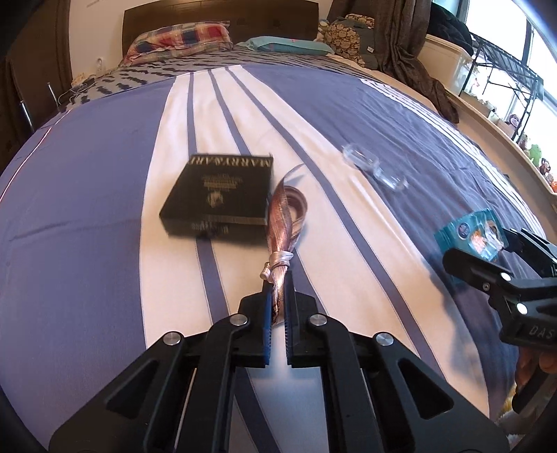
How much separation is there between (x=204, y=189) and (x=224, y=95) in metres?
0.284

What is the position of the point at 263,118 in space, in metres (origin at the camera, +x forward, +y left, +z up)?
(0.261, 0.021, 0.142)

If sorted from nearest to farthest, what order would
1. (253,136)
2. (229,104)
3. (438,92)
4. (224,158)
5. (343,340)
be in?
(343,340)
(224,158)
(253,136)
(229,104)
(438,92)

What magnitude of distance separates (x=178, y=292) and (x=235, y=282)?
36 millimetres

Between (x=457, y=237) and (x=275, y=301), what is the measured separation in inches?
4.87

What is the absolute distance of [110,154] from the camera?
0.195 metres

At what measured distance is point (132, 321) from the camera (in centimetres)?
9.5

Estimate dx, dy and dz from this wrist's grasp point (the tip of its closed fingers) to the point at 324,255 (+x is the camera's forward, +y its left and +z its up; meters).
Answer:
(0.008, -0.030, 0.015)

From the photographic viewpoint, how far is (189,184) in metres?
0.138

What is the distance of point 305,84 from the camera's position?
1.352 ft

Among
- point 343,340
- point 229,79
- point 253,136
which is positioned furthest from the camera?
point 229,79

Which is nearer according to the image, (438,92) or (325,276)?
(325,276)

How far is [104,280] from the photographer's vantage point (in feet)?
0.348

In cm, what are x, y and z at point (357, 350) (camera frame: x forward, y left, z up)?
(6.4, -2.8, -4.5)

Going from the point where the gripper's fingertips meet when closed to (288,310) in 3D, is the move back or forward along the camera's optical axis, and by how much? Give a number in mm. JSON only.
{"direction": "back", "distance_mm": 47}

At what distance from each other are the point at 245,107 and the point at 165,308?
289 mm

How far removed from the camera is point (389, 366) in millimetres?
50

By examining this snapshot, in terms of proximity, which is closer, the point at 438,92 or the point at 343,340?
the point at 343,340

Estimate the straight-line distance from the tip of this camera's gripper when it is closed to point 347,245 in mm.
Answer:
54

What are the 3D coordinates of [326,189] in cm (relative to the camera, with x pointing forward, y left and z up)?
(17.8, -4.0, 3.0)

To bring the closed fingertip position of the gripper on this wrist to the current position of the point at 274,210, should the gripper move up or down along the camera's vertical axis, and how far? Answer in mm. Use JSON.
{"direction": "up", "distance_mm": 44}

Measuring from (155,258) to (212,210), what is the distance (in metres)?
0.052

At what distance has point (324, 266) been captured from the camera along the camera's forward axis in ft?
0.436

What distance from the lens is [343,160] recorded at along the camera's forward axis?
0.209m

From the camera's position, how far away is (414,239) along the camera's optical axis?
0.152 meters

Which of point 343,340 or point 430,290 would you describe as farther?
point 430,290

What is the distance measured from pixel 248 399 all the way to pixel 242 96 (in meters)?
0.396
